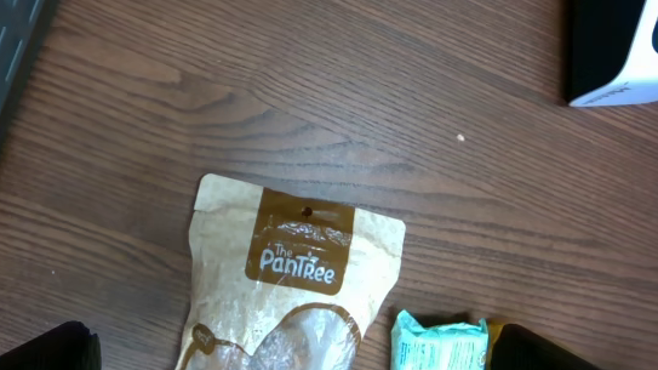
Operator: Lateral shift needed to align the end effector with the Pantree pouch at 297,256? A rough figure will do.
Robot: 1 cm right
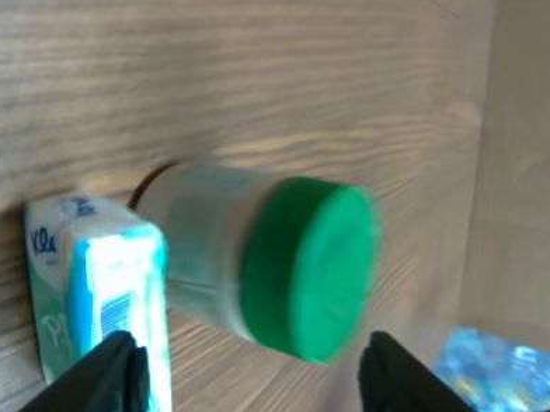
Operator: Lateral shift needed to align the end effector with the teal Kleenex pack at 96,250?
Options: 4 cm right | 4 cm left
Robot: 4 cm left
